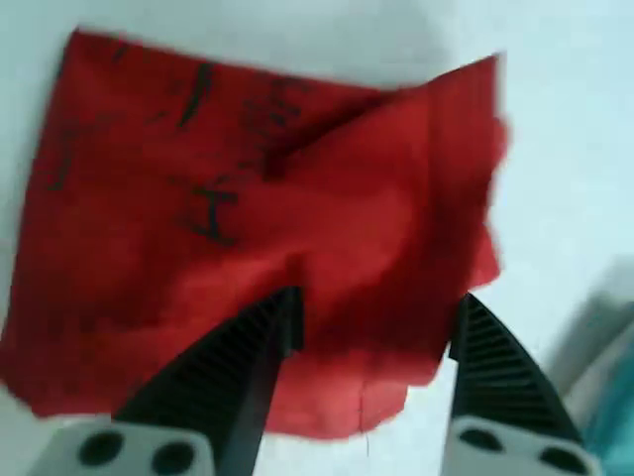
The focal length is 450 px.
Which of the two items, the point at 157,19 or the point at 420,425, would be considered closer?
the point at 157,19

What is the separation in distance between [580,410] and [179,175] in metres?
0.194

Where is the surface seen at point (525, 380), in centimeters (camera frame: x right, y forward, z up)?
(4.0, 9.2, -2.9)

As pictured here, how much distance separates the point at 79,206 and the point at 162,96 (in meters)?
0.053

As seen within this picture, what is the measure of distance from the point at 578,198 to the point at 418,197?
0.081 metres

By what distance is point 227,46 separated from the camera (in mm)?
178

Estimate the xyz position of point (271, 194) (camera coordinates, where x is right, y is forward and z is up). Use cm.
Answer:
(-2.1, 16.8, 1.6)

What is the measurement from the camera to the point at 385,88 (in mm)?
185

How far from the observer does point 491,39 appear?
0.608 feet

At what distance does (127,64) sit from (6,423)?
0.163 m

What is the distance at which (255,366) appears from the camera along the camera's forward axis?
100 mm

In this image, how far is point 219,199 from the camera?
0.550ft

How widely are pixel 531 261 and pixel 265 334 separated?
0.138m

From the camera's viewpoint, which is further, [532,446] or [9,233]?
[9,233]

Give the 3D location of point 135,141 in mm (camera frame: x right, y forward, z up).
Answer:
(-74, 172, 37)

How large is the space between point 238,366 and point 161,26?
14.2cm

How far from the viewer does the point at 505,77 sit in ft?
0.616

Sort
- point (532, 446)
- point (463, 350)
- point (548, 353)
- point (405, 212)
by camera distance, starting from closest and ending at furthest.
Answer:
point (532, 446) → point (463, 350) → point (405, 212) → point (548, 353)

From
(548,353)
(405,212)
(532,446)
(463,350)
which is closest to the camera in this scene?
(532,446)

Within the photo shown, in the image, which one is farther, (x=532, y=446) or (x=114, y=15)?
(x=114, y=15)

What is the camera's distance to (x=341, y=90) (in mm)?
181

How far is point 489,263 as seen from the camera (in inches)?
7.41

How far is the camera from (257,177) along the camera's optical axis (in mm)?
171
